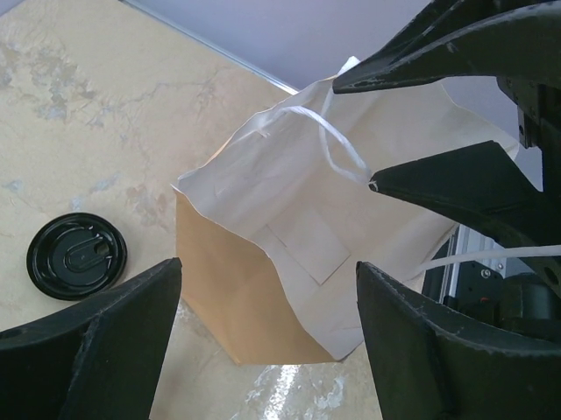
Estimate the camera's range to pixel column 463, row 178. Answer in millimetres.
Roughly 184 millimetres

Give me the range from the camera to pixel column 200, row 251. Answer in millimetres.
Roughly 200 millimetres

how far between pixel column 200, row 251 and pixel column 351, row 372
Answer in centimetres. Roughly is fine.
Roughly 30 centimetres

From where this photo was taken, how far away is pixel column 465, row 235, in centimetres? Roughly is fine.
Roughly 54 centimetres

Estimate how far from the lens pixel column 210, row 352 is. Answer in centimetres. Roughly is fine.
Roughly 38 centimetres

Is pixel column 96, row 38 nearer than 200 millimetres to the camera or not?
No

